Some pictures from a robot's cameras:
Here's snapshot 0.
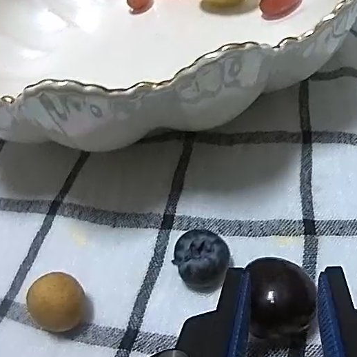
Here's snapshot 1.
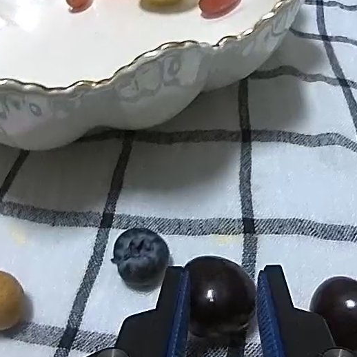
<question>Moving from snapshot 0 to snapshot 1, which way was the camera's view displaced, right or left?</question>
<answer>right</answer>
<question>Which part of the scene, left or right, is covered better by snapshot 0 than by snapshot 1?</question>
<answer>left</answer>
